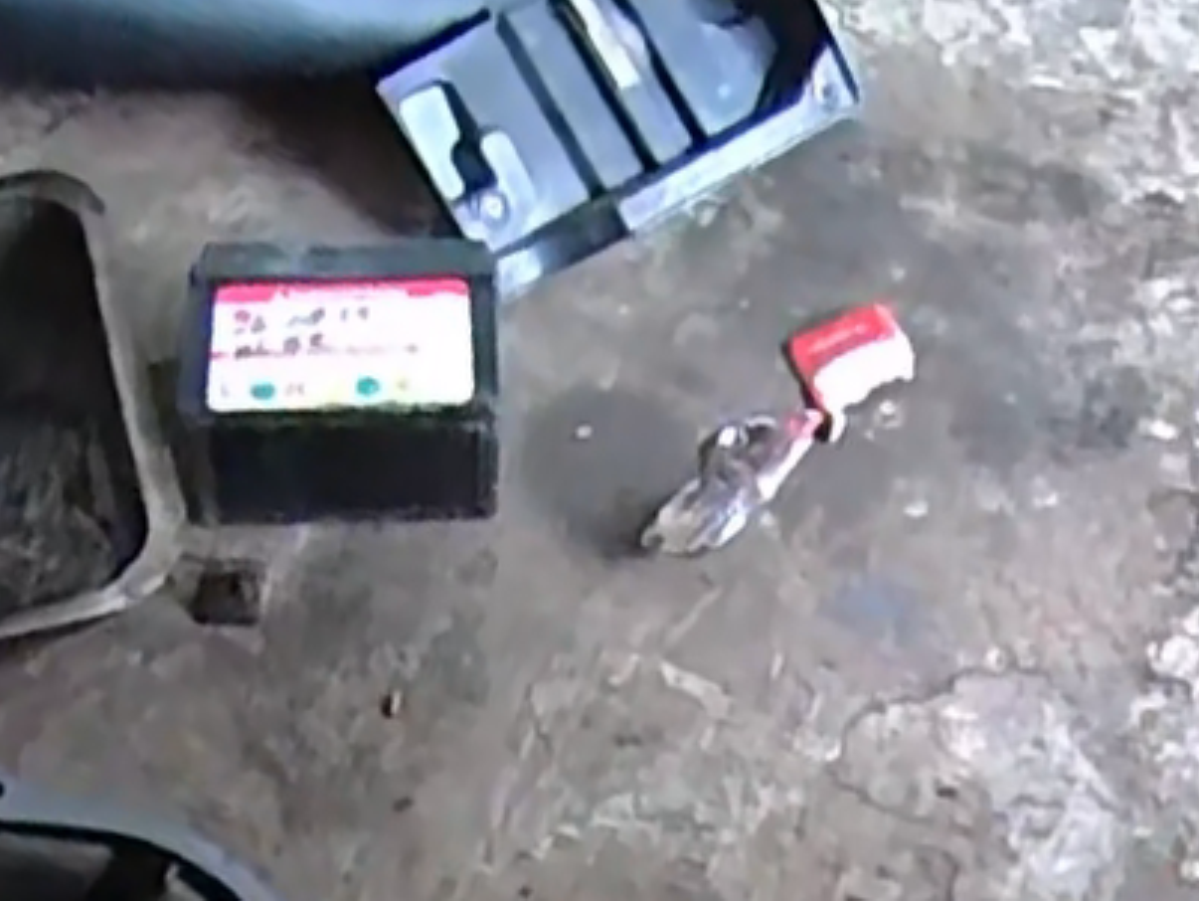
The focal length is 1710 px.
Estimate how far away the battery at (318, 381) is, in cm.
63.5
